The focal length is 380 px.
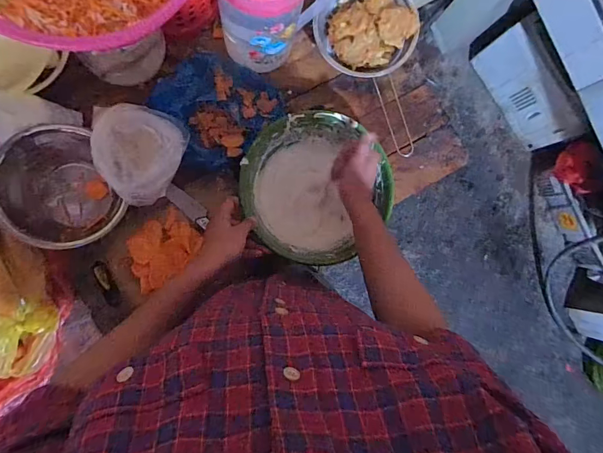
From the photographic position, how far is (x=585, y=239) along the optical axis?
1.56 meters

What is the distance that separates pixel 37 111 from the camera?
0.56 m

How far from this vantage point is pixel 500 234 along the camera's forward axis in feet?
5.42

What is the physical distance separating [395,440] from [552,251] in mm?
1758

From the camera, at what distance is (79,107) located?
0.62m

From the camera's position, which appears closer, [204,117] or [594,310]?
[204,117]

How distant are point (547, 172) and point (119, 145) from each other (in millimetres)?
1673

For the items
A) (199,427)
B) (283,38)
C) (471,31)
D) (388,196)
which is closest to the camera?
(199,427)

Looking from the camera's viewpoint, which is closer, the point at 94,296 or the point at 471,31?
the point at 94,296

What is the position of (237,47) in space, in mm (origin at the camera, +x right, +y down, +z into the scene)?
(-101, -285, 609)

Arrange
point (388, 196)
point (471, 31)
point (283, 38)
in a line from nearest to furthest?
point (283, 38) < point (388, 196) < point (471, 31)

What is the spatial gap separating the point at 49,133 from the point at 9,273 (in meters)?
0.22

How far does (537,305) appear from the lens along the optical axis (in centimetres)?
168.8

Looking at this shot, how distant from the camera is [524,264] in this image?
1675 millimetres

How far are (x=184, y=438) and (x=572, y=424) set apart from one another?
96.88 inches

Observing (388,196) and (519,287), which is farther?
(519,287)

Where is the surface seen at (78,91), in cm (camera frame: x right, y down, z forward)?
(-36.1, -21.8, 61.7)

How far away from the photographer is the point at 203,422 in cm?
24.6

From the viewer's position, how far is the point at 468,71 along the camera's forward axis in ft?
5.40

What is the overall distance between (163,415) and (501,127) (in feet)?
5.93

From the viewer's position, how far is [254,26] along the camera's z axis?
519 mm

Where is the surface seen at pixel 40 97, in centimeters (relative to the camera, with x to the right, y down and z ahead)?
(-38.8, -19.2, 56.6)

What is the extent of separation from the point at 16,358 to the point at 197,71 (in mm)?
507
